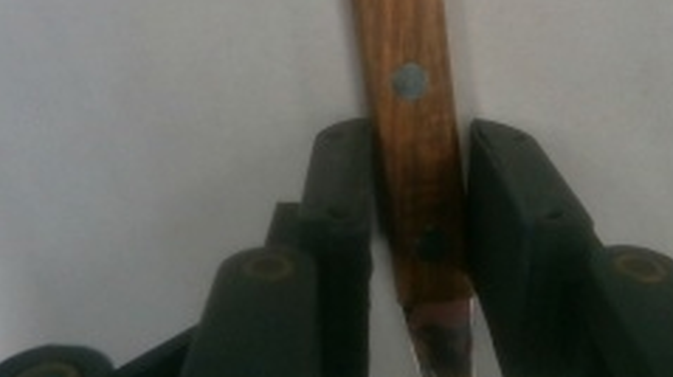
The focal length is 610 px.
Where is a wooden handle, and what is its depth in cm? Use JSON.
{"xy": [418, 130], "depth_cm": 8.4}
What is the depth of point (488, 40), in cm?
10.7
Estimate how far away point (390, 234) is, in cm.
9.0
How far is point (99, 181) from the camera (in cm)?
11.1
